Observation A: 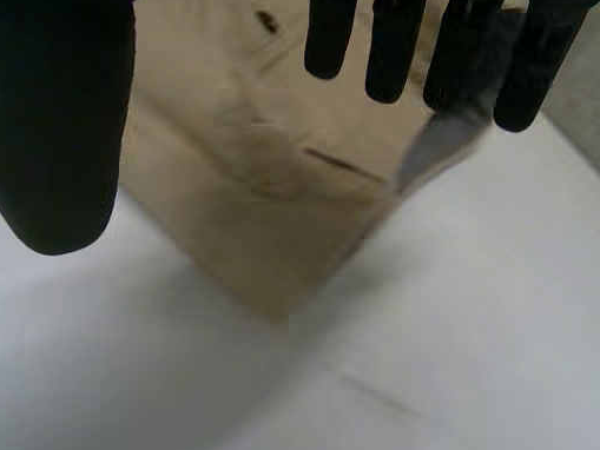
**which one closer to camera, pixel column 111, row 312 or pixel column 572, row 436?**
pixel column 111, row 312

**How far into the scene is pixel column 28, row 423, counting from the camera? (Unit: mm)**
approx. 143 mm

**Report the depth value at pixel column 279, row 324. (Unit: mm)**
approx. 202 mm

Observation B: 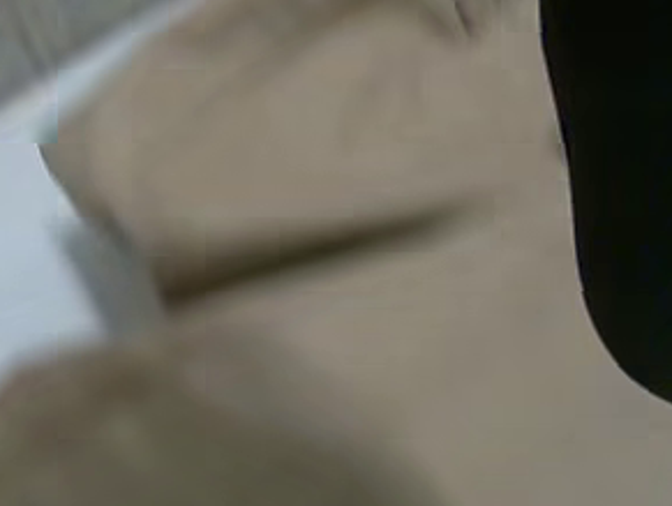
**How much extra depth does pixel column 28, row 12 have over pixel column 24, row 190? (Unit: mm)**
approx. 123 mm

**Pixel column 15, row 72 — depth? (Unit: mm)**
approx. 628 mm

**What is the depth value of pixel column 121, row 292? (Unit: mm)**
approx. 388 mm

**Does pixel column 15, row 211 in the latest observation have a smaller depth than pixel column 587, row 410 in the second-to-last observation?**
no

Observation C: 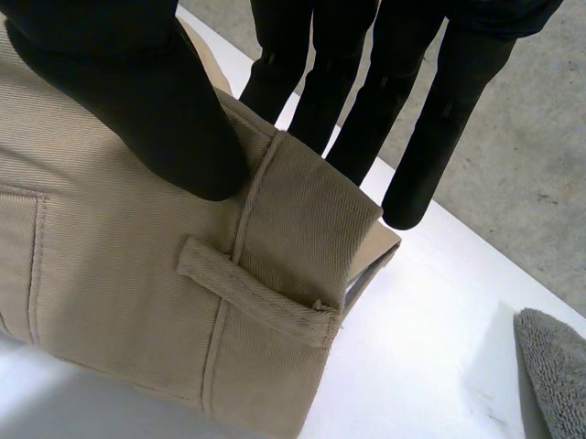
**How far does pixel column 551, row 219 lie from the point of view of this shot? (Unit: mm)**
approx. 550 mm

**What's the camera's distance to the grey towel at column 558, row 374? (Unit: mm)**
approx. 293 mm

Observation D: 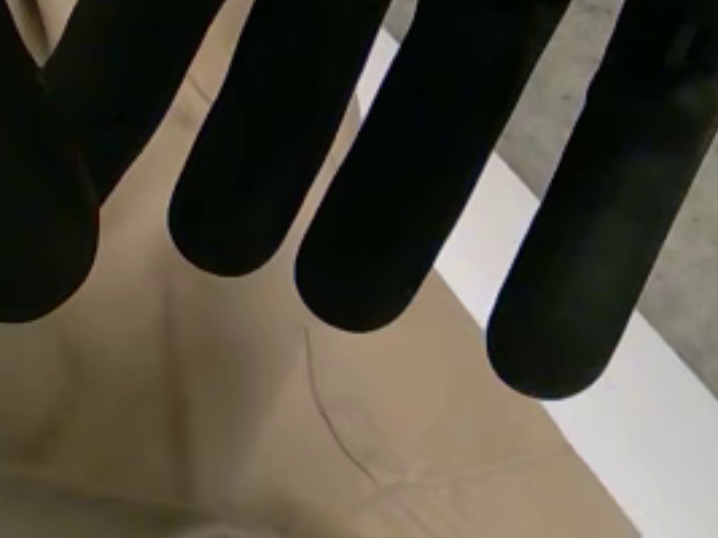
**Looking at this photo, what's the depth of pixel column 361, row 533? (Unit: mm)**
approx. 245 mm

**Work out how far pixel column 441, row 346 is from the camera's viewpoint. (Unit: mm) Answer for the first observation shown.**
approx. 238 mm

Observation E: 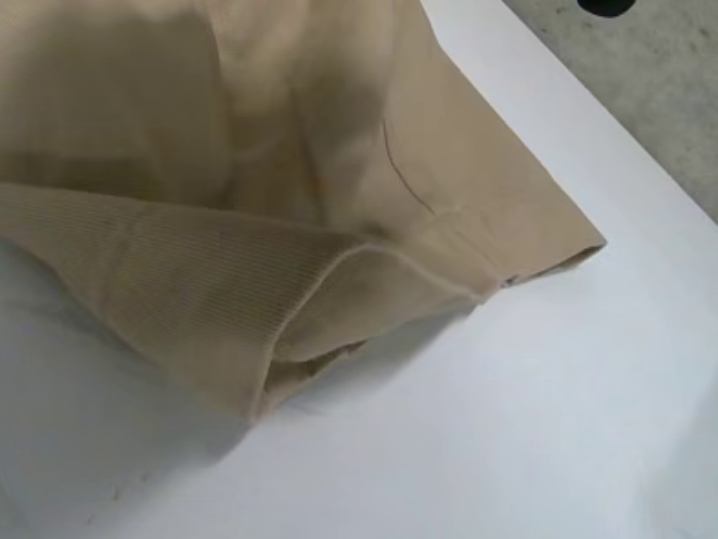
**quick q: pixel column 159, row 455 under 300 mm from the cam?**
yes

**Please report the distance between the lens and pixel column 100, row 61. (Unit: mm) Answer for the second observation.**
approx. 640 mm

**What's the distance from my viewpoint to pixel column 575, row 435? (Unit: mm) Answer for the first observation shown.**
approx. 246 mm

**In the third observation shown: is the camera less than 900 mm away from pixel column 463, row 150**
yes

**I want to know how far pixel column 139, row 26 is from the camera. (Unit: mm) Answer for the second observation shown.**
approx. 672 mm

